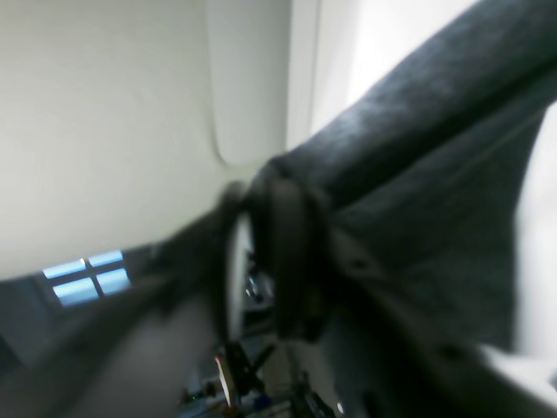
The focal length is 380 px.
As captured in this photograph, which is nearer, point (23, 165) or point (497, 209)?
point (497, 209)

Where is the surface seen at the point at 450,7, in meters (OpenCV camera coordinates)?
(0.101, -0.118, 0.235)

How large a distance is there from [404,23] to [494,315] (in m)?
0.20

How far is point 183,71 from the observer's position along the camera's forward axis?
419mm

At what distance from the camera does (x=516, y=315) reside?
0.22m

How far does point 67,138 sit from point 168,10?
170 mm

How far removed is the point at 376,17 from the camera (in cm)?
29.8

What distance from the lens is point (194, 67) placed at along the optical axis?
42.1 centimetres

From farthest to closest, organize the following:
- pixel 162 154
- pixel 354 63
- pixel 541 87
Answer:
pixel 162 154 → pixel 354 63 → pixel 541 87

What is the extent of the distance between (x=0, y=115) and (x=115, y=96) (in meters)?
0.11

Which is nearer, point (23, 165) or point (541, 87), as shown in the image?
point (541, 87)

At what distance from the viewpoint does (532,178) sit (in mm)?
201

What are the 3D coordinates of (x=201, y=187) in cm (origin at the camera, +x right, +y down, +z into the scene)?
(-10.3, -2.9, 50.9)

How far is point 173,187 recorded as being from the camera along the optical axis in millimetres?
492

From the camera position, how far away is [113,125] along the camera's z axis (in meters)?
0.42

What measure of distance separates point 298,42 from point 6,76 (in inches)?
11.57

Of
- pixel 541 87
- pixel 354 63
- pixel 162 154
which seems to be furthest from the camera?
pixel 162 154

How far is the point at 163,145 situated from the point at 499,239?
1.202 feet

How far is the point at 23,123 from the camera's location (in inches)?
15.06

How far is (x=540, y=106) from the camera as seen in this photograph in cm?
18.3

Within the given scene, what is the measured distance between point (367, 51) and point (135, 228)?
35.5 cm

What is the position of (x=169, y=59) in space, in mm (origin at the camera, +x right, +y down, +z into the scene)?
(-115, -157, 406)

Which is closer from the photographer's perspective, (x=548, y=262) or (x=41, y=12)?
(x=548, y=262)
